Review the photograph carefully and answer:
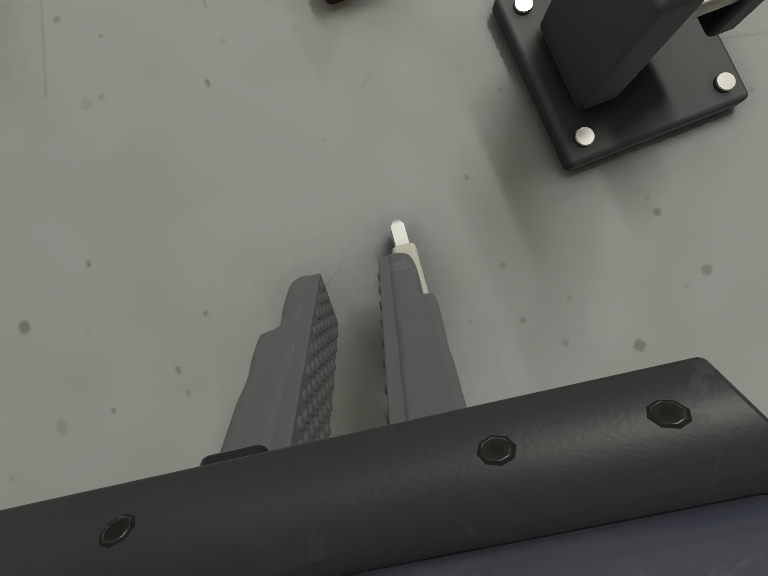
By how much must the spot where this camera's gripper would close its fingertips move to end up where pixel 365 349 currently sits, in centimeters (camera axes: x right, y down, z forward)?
(0.2, 2.1, 1.7)

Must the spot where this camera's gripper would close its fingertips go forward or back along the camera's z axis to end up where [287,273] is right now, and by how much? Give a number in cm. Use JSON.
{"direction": "forward", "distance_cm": 2.1}

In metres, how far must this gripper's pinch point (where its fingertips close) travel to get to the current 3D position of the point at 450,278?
0.04

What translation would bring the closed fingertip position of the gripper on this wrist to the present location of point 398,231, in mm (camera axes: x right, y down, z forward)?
(13, -20, 7)

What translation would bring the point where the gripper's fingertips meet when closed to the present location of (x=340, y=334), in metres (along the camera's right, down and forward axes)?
(-0.007, 0.015, 0.018)

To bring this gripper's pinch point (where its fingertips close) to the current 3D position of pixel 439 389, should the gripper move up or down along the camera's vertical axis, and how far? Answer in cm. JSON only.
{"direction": "down", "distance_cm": 1.8}

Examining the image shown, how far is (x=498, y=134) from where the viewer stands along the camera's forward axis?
7.12 inches

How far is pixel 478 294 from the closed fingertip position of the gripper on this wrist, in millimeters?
46

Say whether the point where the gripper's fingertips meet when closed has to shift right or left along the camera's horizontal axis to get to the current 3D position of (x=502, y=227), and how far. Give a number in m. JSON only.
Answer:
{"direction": "right", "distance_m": 0.052}

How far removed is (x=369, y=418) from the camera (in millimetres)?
170

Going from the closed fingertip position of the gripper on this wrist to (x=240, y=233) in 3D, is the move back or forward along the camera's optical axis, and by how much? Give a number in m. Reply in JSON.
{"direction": "forward", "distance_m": 0.023}

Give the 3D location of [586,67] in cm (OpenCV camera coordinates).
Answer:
(6.5, -7.1, 15.7)

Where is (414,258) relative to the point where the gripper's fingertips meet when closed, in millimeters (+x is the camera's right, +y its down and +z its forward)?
(18, -11, 4)

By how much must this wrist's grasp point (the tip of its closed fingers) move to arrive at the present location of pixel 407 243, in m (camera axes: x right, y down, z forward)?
(0.016, -0.016, 0.006)

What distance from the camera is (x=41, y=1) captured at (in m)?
0.19

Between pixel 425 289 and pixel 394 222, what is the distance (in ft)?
0.08

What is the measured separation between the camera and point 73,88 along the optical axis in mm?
186

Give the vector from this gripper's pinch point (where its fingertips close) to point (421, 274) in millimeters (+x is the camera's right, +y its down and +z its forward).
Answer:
(21, -6, 4)
